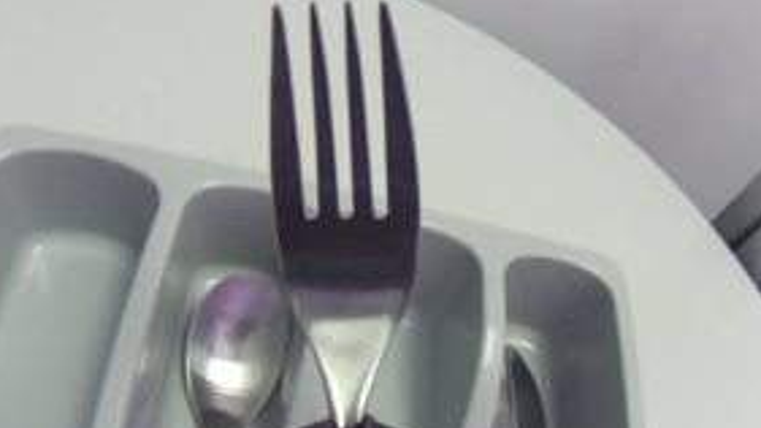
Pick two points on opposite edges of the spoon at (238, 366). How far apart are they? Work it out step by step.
Physical size: about 4.0 cm
Endpoints: (183, 355), (279, 375)
Size in pixels = sqrt((279 - 183)^2 + (375 - 355)^2) = 98 px
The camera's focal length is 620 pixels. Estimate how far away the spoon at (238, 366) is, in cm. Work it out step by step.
Depth = focal length * physical size / size in pixels = 620 * 4.0 / 98 = 25.3 cm
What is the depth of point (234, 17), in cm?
39.2
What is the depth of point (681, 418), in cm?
29.9
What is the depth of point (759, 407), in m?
0.318
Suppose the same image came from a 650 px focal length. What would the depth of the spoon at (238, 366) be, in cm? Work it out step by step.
Depth = focal length * physical size / size in pixels = 650 * 4.0 / 98 = 26.5 cm
